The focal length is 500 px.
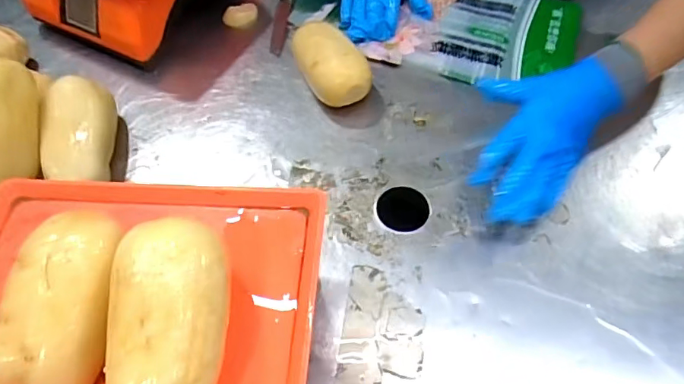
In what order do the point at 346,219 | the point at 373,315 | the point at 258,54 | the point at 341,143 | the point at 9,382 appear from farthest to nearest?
the point at 258,54 > the point at 341,143 > the point at 346,219 > the point at 373,315 > the point at 9,382

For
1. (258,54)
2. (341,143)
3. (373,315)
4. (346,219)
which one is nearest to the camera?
(373,315)

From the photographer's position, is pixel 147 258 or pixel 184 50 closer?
pixel 147 258

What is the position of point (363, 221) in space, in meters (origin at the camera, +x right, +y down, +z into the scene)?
(0.024, 0.033, 0.559)

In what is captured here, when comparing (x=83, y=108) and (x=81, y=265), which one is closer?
(x=81, y=265)

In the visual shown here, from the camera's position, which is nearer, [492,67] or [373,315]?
[373,315]

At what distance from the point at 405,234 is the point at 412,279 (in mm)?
54

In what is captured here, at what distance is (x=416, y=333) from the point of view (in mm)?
489

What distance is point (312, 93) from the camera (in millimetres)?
666

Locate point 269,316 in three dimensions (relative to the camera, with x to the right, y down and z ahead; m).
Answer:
(-0.055, 0.094, 0.379)

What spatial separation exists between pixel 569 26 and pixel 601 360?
468 millimetres

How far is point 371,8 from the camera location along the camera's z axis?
2.339ft

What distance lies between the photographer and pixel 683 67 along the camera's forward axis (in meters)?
0.66

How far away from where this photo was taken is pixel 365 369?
0.47 metres

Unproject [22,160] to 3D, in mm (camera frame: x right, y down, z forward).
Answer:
(-361, -36, 566)

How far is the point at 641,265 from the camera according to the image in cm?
52.2

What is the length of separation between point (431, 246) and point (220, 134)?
307 mm

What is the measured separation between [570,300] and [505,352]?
0.302 ft

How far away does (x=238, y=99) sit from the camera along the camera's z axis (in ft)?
2.24

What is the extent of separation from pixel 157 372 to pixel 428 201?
35.5 centimetres

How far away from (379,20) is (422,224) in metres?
0.32

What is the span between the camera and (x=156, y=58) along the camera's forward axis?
2.406 feet

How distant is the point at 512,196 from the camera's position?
0.52 m
